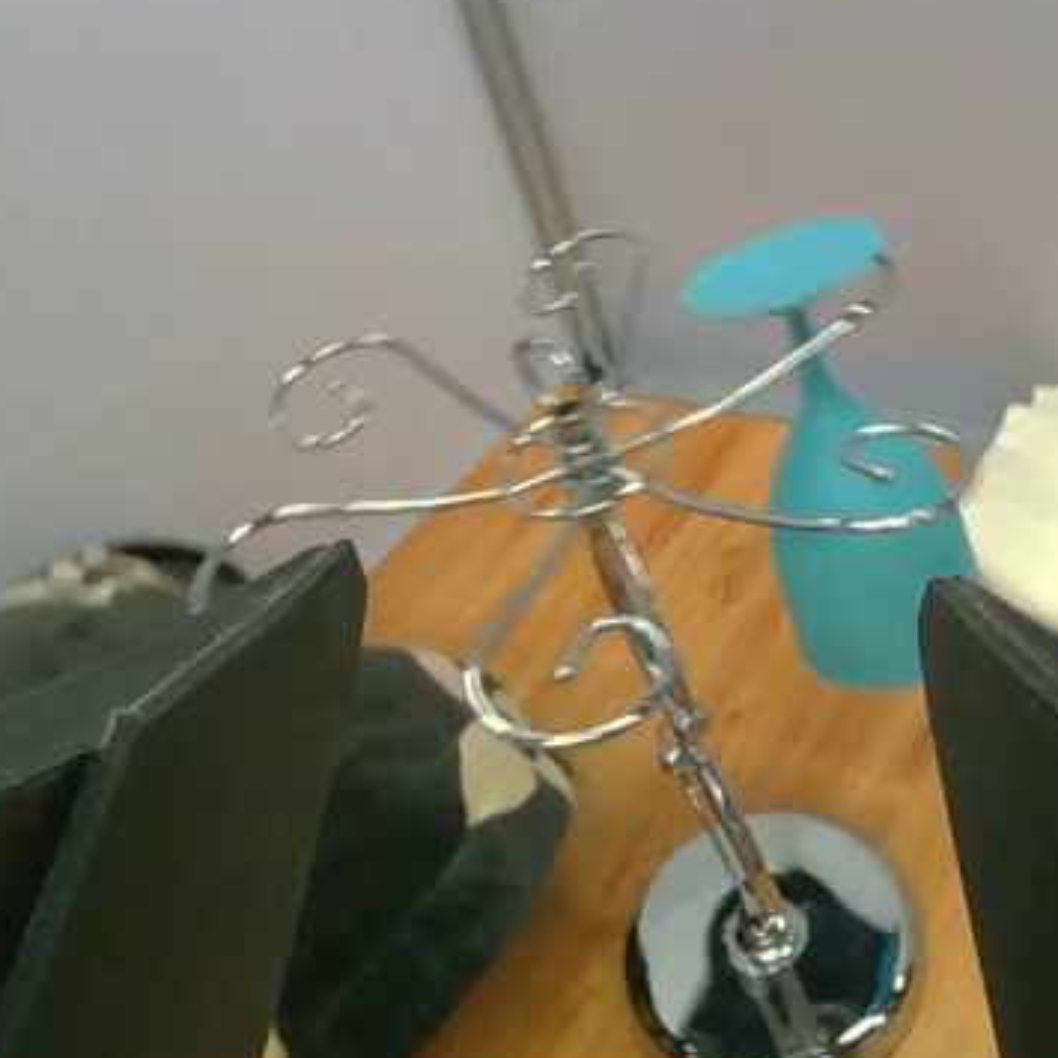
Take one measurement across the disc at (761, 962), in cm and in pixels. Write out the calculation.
Real size ≈ 13.7 cm
Edges: (627, 962), (913, 962)
Size in pixels = 913 - 627 = 286 px
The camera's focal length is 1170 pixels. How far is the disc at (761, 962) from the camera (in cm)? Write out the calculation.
Distance = focal length · real size / size in pixels = 1170 · 13.7 / 286 = 56.0 cm
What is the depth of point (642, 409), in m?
0.932
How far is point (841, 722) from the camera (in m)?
0.673
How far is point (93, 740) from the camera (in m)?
0.084
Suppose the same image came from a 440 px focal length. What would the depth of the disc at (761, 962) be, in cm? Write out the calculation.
Distance = focal length · real size / size in pixels = 440 · 13.7 / 286 = 21.1 cm
